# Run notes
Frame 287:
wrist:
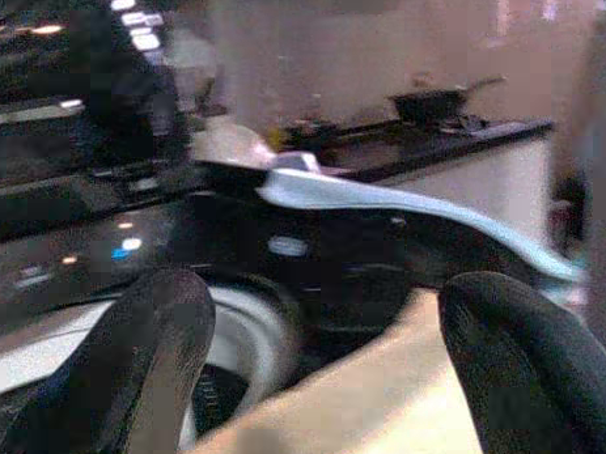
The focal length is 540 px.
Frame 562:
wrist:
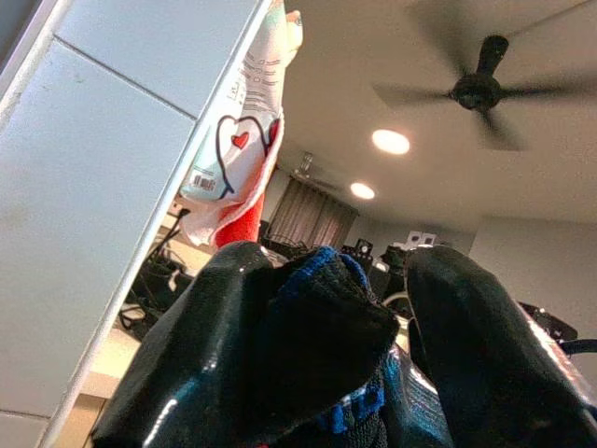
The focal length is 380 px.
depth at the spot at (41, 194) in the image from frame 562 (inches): 12
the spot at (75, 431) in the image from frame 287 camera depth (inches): 2
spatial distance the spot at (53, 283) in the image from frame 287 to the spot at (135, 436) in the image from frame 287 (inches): 22
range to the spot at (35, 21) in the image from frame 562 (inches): 11
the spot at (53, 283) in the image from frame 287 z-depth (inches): 22
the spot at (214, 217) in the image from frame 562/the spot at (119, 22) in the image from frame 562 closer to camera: spot at (119, 22) in the image from frame 562
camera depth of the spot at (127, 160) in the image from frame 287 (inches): 23
